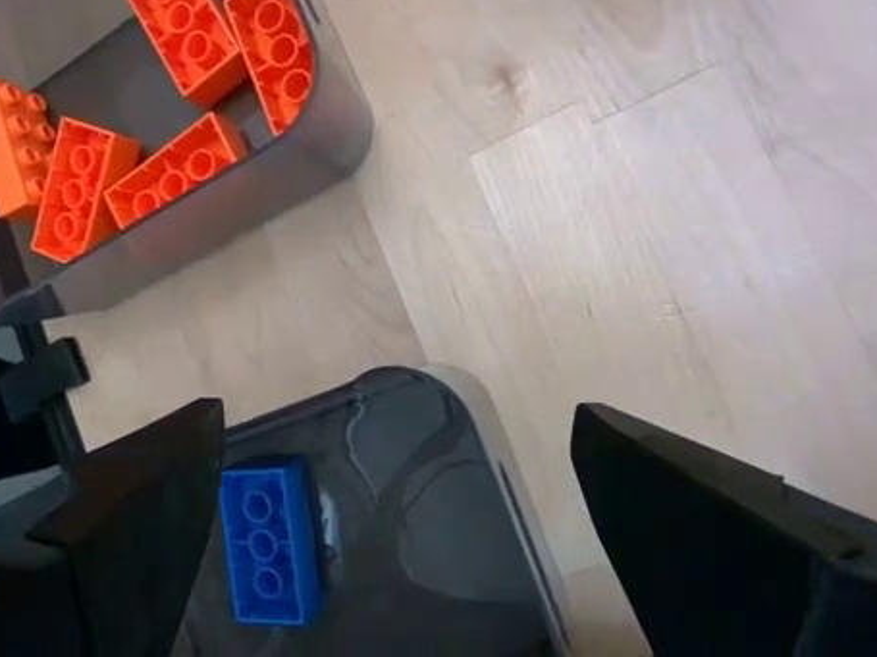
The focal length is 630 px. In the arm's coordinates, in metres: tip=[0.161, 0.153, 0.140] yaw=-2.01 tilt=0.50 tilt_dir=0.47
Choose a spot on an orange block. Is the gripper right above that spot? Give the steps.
Orange block: at (8, 126)
Where the gripper would land: (524, 341)
Error right in the image: about -0.233 m
Error up in the image: about 0.095 m
Image right, in the arm's axes = (cos(yaw), sin(yaw)) = (cos(-2.01), sin(-2.01)) = (-0.425, -0.905)
Image up, in the arm's axes = (-sin(yaw), cos(yaw)) = (0.905, -0.425)
Move = error right * image right + error up * image up = -0.233 * (-0.425, -0.905) + 0.095 * (0.905, -0.425) = (0.185, 0.170) m
Goal = tip + move = (0.161, 0.153) + (0.185, 0.170) = (0.346, 0.323) m
Distance to move = sqrt(0.185^2 + 0.170^2) = 0.251 m
Lined up (within 0.02 m)? 0.251 >= 0.02, so no
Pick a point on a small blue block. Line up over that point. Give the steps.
Small blue block: at (265, 505)
Where the gripper would land: (524, 341)
Error right in the image: about -0.099 m
Error up in the image: about -0.070 m
Image right, in the arm's axes = (cos(yaw), sin(yaw)) = (cos(-2.01), sin(-2.01)) = (-0.425, -0.905)
Image up, in the arm's axes = (-sin(yaw), cos(yaw)) = (0.905, -0.425)
Move = error right * image right + error up * image up = -0.099 * (-0.425, -0.905) + (-0.070) * (0.905, -0.425) = (-0.021, 0.119) m
Goal = tip + move = (0.161, 0.153) + (-0.021, 0.119) = (0.140, 0.272) m
Distance to move = sqrt((-0.021)^2 + 0.119^2) = 0.121 m
Lined up to begin with (within 0.02 m)? 0.121 >= 0.02, so no
